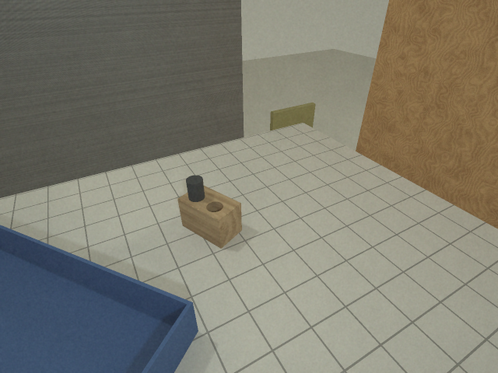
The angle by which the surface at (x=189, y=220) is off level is 90 degrees.
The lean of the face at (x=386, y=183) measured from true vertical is 90 degrees.
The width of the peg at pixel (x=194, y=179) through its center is 0.02 meters.
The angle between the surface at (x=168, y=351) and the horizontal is 90 degrees.
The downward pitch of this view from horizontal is 35 degrees.
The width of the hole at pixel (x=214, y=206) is 0.02 meters.
